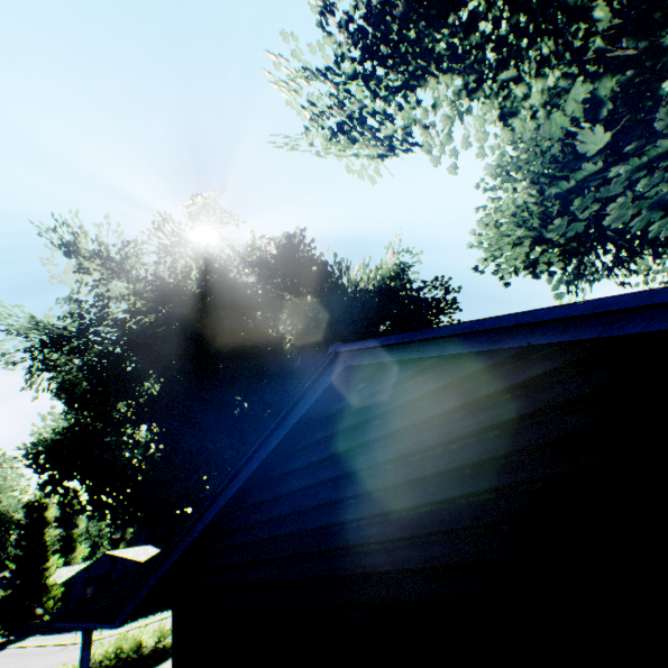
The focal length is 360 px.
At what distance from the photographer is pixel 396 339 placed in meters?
3.02

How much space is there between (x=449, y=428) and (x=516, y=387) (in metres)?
0.67

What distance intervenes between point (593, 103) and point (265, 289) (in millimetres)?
15348

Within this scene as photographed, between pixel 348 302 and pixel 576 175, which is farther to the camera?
pixel 348 302

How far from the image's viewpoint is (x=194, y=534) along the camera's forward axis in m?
4.75

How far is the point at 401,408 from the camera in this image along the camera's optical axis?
11.7 ft

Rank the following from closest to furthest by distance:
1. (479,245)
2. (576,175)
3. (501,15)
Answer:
(501,15), (576,175), (479,245)

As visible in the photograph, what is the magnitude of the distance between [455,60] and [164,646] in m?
26.3

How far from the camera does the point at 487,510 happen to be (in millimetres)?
2804

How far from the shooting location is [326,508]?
394 centimetres

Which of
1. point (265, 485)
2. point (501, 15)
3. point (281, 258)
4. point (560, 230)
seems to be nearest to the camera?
point (265, 485)

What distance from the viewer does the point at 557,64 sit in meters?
8.86

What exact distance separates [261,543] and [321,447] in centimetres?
165

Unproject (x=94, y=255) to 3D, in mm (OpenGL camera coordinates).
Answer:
(-12100, 3905, -18119)

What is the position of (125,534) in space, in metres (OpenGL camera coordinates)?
(-44.01, -42.51, -73.78)

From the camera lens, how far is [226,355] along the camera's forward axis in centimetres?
1943

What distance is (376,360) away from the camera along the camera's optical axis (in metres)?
3.23

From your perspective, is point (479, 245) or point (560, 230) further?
point (479, 245)

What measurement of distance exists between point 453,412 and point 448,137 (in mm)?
9526

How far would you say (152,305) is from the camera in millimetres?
20304

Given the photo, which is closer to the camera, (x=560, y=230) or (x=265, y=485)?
(x=265, y=485)

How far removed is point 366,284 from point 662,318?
63.8ft

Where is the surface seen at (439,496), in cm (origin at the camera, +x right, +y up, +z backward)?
(91, -143, -309)
